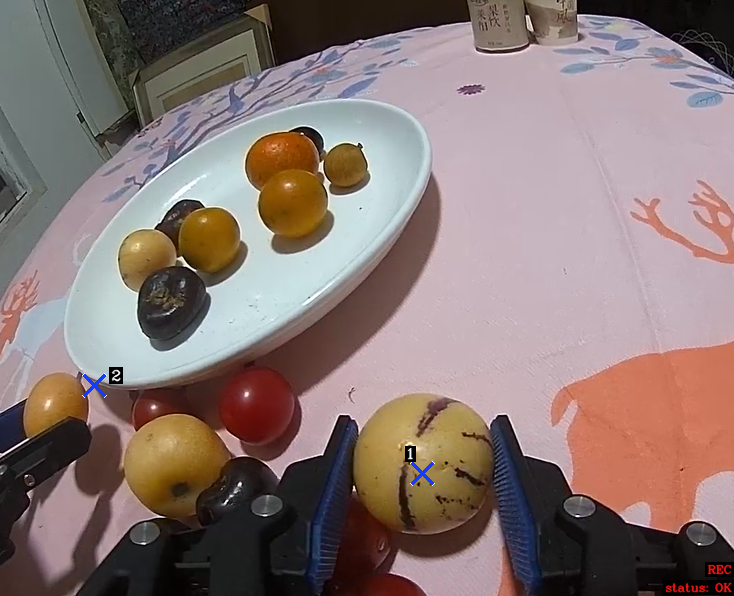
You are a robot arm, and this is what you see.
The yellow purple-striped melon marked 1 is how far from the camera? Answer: Depth: 99mm.
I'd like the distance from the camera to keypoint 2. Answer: 225mm.
